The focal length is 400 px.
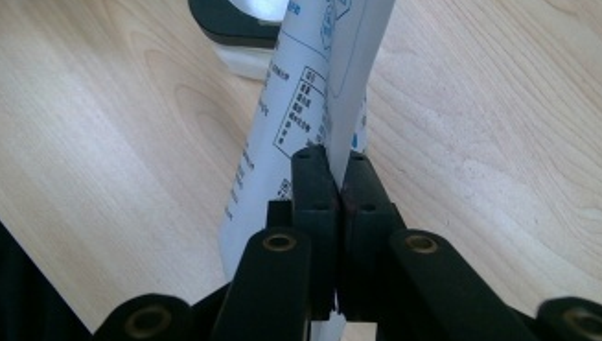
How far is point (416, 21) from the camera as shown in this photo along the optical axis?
0.832 feet

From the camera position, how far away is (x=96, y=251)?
24.6 centimetres

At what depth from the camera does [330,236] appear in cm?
8.0

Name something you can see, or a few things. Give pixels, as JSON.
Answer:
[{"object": "packet", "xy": [319, 83]}]

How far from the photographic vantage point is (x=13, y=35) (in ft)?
0.812

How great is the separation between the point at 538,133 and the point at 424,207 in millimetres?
87

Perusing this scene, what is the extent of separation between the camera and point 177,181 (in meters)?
0.248

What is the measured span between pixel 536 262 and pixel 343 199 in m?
0.223

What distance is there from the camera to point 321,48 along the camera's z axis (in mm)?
124

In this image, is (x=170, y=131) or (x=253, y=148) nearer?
(x=253, y=148)

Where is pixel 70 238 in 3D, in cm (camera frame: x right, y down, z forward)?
(-14.3, 4.2, 24.6)

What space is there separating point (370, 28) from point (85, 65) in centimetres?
22.4

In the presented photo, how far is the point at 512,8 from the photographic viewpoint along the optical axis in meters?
0.255

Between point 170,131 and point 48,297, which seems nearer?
point 170,131

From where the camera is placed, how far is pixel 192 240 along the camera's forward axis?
24.7 cm

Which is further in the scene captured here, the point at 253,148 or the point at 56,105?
the point at 56,105

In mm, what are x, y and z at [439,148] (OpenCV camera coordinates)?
(87, -14, 252)

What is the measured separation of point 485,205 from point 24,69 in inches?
11.91
